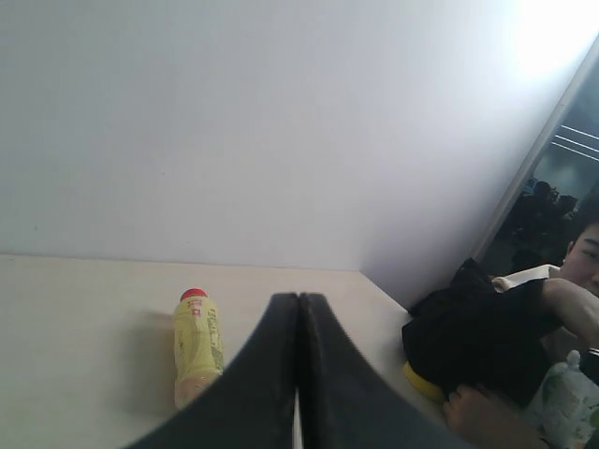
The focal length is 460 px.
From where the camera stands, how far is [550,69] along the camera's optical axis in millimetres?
1303

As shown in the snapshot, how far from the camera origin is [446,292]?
103.1 cm

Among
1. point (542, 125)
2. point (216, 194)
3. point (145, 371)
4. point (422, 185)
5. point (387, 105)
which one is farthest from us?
point (542, 125)

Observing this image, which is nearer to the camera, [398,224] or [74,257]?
[74,257]

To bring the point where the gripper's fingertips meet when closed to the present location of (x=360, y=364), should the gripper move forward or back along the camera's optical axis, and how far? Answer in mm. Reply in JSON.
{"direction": "back", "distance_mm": 36}

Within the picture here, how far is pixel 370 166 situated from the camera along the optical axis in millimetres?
1041

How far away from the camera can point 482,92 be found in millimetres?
1163

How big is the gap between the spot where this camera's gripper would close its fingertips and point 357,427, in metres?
0.057

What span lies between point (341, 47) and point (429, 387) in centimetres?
61.5

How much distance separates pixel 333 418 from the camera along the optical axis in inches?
2.58

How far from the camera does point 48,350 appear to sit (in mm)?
538

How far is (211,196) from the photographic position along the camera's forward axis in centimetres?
82.3

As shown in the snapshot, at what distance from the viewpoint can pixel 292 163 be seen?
2.941 ft

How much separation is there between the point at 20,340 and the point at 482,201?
1.266m

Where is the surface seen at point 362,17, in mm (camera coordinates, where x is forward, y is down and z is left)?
(834, -336, -116)

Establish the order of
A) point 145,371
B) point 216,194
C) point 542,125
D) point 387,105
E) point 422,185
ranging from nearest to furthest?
point 145,371
point 216,194
point 387,105
point 422,185
point 542,125

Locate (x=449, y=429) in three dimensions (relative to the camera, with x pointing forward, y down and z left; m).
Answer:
(0.721, 0.350, -0.235)

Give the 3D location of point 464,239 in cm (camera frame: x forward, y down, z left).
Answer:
(147.6, 11.5, -53.2)

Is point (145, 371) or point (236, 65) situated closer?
point (145, 371)

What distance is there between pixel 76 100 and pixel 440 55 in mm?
748

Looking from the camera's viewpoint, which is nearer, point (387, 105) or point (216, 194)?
point (216, 194)

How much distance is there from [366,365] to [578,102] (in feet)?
5.760

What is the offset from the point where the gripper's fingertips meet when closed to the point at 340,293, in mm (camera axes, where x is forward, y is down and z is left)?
(913, 169, -93)

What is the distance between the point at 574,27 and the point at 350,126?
2.639ft

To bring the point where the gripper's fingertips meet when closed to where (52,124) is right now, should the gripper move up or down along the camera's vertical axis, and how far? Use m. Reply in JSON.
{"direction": "up", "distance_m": 0.136}

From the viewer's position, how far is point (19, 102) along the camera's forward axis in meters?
0.580

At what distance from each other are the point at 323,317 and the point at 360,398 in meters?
0.030
